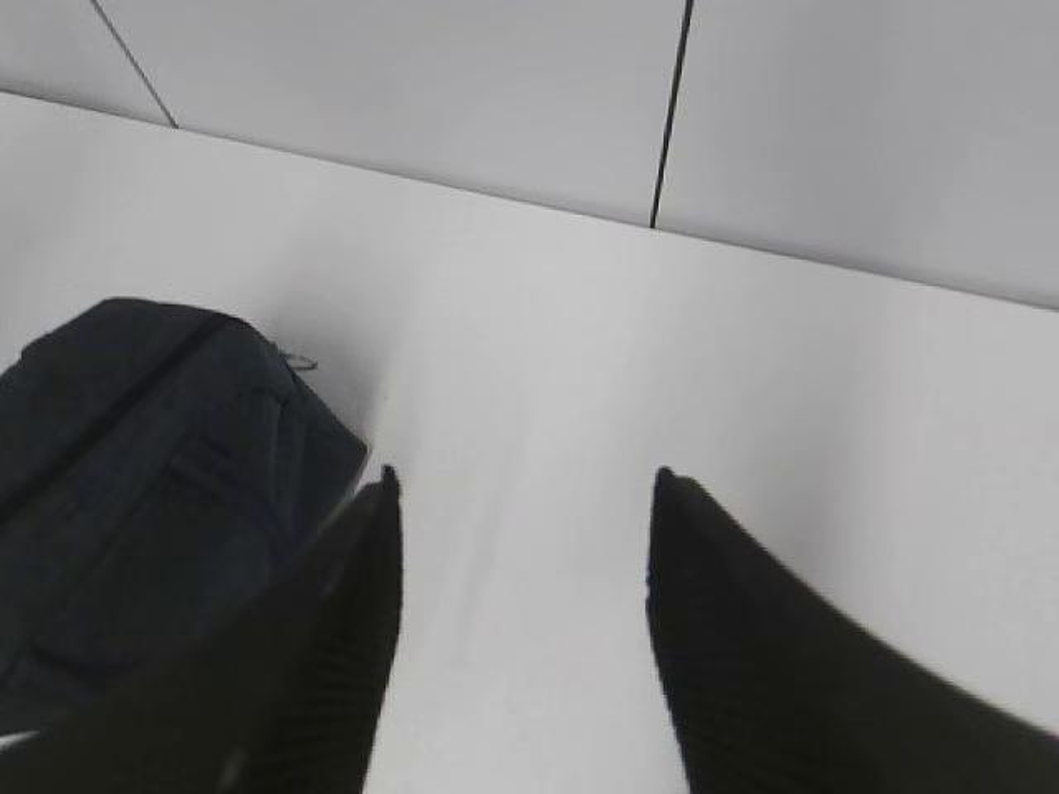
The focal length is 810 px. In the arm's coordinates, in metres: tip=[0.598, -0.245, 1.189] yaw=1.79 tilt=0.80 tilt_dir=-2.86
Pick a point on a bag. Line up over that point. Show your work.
Bag: pixel (174, 463)
Where the gripper would land: (554, 651)
Offset right in the picture ≈ -0.174 m
Offset up in the picture ≈ 0.080 m
Picture right, in the arm's axes = (cos(yaw), sin(yaw)) = (cos(1.79), sin(1.79)) = (-0.217, 0.976)
Picture up, in the arm's axes = (-sin(yaw), cos(yaw)) = (-0.976, -0.217)
Move = offset right × picture right + offset up × picture up = -0.174 × (-0.217, 0.976) + 0.080 × (-0.976, -0.217) = (-0.040, -0.187) m
Goal = tip + move = (0.598, -0.245) + (-0.040, -0.187) = (0.558, -0.432) m
Length of the move = √((-0.040)² + (-0.187)²) = 0.191 m
Lined up before moving (within 0.02 m)? 0.191 ≥ 0.02, so no
